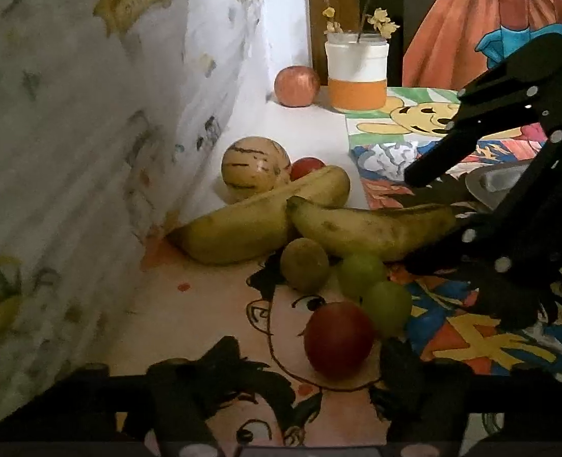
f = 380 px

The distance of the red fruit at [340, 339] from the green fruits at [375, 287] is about 1.5 inches.
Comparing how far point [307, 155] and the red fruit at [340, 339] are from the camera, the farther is point [307, 155].
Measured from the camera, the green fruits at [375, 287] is 6.8 inches away.
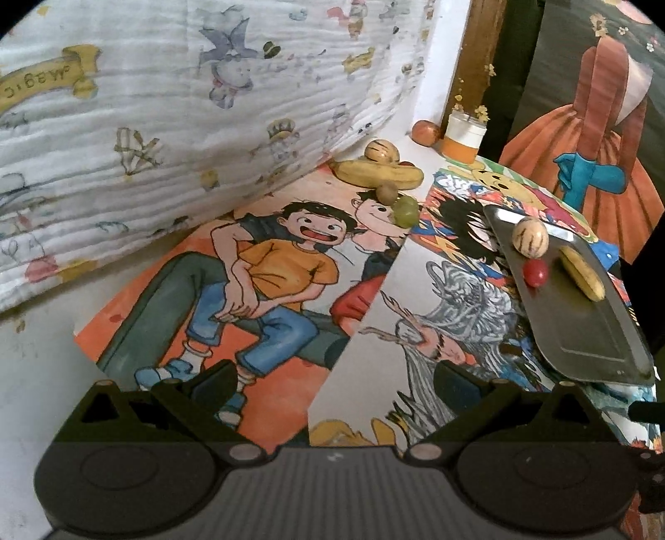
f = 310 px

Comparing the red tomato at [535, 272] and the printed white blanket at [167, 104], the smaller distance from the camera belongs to the printed white blanket.
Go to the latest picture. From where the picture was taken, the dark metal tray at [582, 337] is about 9.4 inches away.
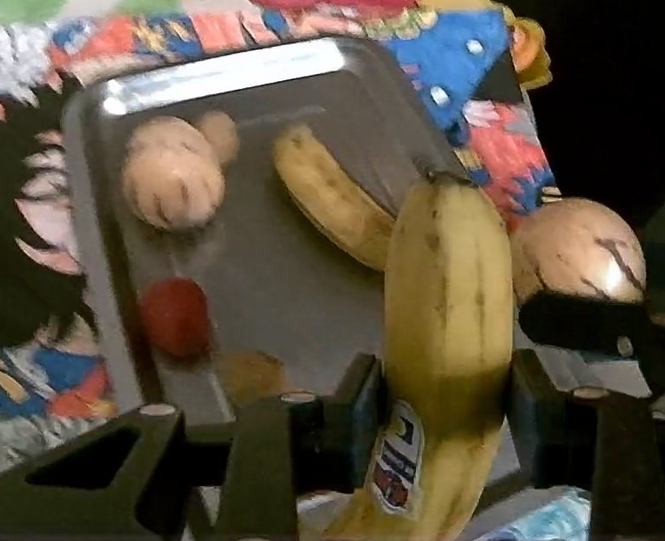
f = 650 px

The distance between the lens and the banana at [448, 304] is 5.0 inches.
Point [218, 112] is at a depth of 13.0 inches.
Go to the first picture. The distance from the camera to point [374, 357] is 6.3 inches.
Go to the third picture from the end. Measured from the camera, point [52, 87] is 3.8 inches away.
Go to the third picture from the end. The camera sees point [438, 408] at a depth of 2.8 inches.
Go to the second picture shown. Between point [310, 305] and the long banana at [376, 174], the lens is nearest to point [310, 305].
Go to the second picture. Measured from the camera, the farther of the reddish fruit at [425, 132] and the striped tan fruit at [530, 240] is the reddish fruit.
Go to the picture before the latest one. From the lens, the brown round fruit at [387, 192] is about 13.3 inches away.
